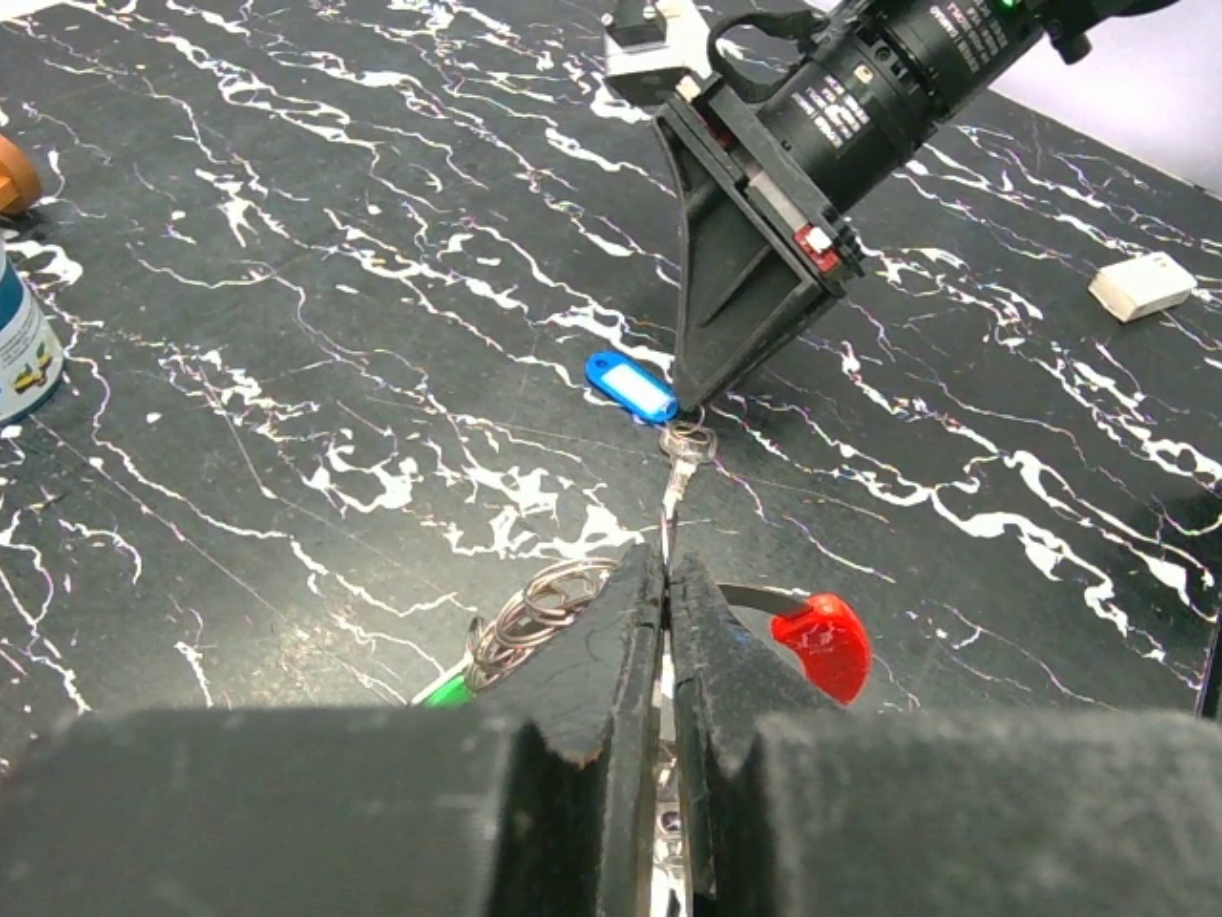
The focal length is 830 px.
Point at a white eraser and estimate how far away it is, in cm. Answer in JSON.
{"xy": [1140, 285], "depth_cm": 47.5}
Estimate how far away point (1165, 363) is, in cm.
46.0
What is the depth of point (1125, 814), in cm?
3.1
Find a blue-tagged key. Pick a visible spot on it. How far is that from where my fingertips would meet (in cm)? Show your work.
Where the fingertips would meet: at (664, 565), depth ~ 14.9 cm
Blue-tagged key: at (629, 383), depth ~ 37.9 cm
Ahead = object depth - fingertip depth = 37.9 - 14.9 = 23.0 cm
Right of the fingertips ~ -2.0 cm
Down from the fingertips ~ -5.6 cm
Distance = sqrt(ahead**2 + right**2 + down**2) = sqrt(23.0**2 + (-2.0)**2 + (-5.6)**2) = 23.8 cm
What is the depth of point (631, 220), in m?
0.452
